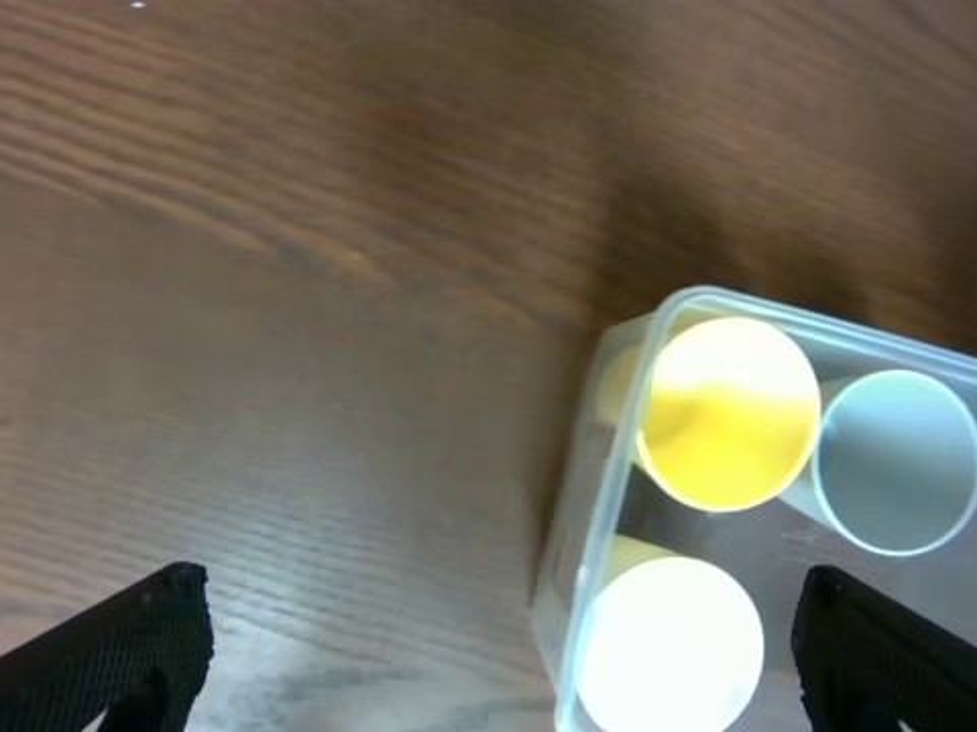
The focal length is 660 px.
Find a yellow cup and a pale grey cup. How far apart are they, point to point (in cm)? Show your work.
Yellow cup: pixel (729, 423), depth ≈ 31.0 cm
Pale grey cup: pixel (888, 484), depth ≈ 30.7 cm
Difference across the image ≈ 7.9 cm
Depth difference = 31.0 - 30.7 = 0.3 cm
Total distance = sqrt(difference across the image^2 + depth difference^2) = sqrt(7.9^2 + 0.3^2) = 7.9 cm
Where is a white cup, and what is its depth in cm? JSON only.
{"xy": [672, 663], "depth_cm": 25.5}
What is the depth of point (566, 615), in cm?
28.2
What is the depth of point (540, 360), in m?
0.336
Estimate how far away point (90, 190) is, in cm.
30.0
